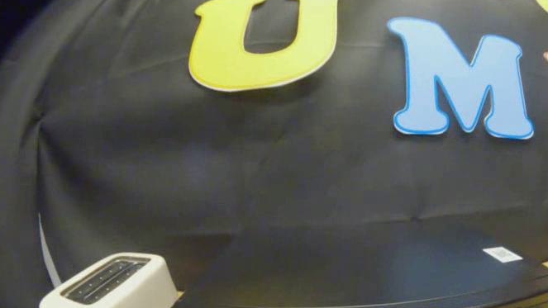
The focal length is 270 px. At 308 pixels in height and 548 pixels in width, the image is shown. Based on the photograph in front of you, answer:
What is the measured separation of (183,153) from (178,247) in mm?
222

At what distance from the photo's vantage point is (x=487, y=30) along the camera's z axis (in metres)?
0.43

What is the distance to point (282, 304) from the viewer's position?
6.47 inches

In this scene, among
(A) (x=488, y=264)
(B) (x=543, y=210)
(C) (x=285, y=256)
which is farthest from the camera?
(B) (x=543, y=210)

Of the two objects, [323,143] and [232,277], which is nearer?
[232,277]

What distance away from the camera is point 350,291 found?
170mm

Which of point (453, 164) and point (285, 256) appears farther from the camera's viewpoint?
point (453, 164)

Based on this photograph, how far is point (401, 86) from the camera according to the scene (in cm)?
45.1

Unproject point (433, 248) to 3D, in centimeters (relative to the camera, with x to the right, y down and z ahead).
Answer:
(17.1, 11.4, 23.1)

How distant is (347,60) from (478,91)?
28.9 cm

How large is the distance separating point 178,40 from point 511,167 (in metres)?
0.81

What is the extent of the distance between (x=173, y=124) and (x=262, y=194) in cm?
24.1

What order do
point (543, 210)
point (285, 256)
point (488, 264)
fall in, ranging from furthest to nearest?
1. point (543, 210)
2. point (285, 256)
3. point (488, 264)

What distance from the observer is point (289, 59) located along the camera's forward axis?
1.585 feet

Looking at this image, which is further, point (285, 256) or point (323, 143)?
point (323, 143)

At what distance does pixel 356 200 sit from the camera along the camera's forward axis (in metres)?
0.46

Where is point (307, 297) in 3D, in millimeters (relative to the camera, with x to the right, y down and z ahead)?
(19, 121, 171)

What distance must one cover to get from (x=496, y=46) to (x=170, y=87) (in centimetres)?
73.1

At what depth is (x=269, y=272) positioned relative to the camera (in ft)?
0.74

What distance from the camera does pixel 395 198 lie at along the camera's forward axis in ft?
1.46

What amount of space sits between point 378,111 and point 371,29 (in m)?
0.21

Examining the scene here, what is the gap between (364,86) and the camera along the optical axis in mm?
461

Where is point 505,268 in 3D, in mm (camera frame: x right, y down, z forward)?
(202, 110, 145)
